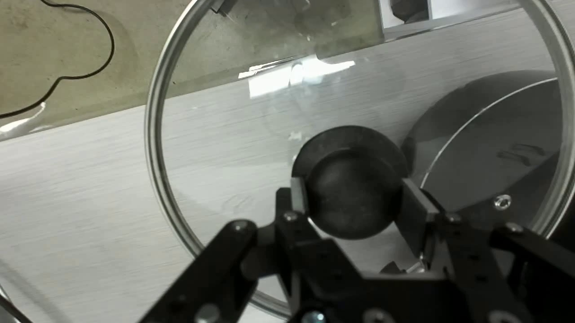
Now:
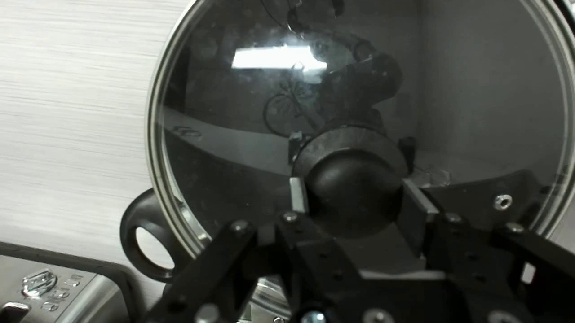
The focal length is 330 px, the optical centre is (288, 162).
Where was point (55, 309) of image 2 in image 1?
out of view
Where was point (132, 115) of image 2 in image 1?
hidden
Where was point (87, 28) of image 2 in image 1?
hidden
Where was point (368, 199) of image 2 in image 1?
moved
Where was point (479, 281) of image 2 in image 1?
on the gripper
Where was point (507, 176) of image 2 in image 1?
out of view
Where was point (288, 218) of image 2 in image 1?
on the gripper
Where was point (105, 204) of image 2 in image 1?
hidden
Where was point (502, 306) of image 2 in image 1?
on the gripper
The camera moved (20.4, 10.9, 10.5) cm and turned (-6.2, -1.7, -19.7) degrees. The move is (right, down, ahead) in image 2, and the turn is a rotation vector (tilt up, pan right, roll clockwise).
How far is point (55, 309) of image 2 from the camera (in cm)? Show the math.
Same point in image 1: out of view, so can't triangulate
Estimated depth ≈ 35.2 cm
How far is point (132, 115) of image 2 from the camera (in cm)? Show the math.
Same point in image 1: hidden, so can't triangulate
Estimated depth ≈ 33.6 cm
